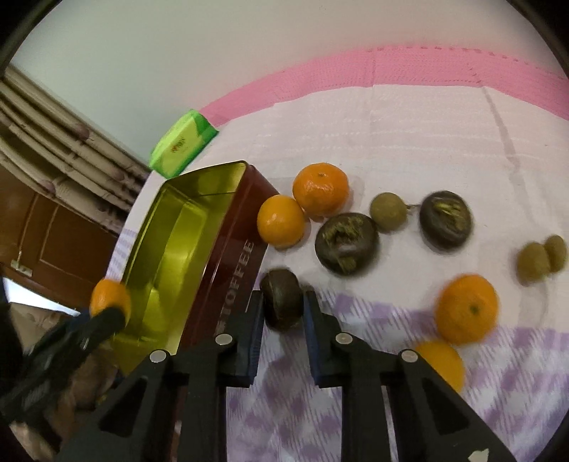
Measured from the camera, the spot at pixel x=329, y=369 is 2.6 in away.
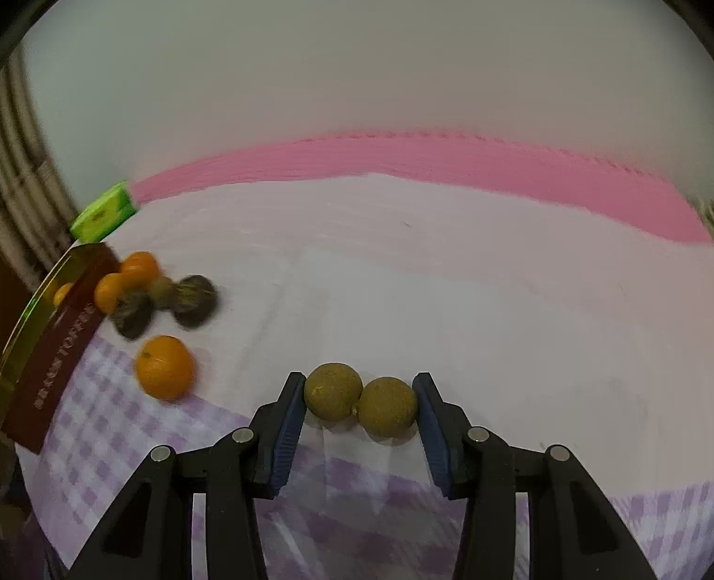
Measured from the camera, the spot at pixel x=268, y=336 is 6.4 in away.
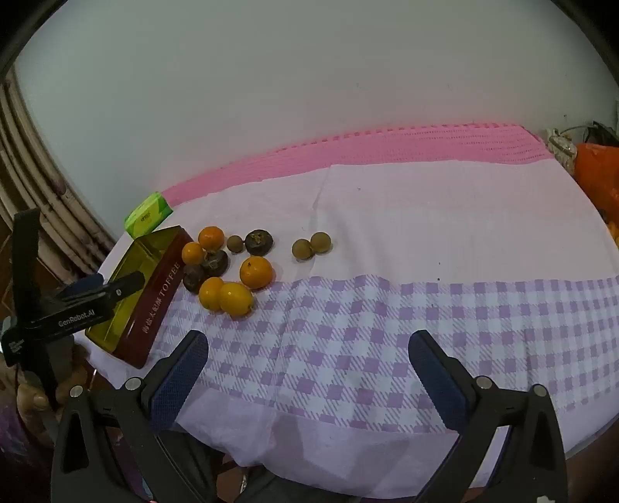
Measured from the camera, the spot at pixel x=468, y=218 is 9.3 in away.
